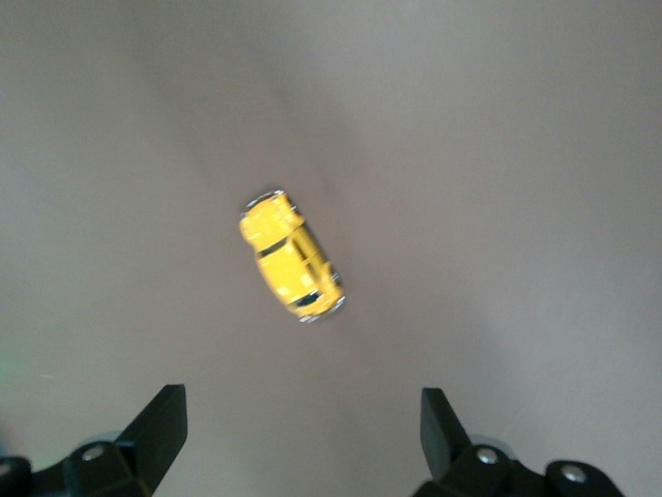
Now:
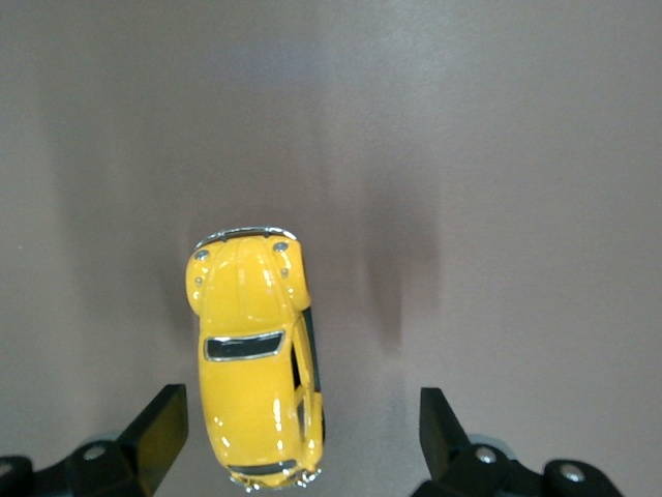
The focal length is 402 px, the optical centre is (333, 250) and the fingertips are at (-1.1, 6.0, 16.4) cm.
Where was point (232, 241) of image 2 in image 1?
[255, 206]
